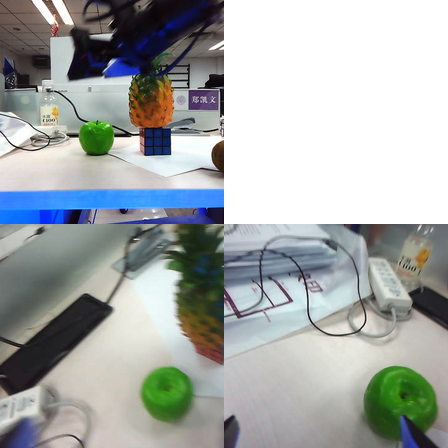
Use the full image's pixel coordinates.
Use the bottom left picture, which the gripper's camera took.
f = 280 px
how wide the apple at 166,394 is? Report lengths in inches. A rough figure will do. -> approximately 3 in
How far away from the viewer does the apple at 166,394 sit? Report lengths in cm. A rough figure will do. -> approximately 40 cm
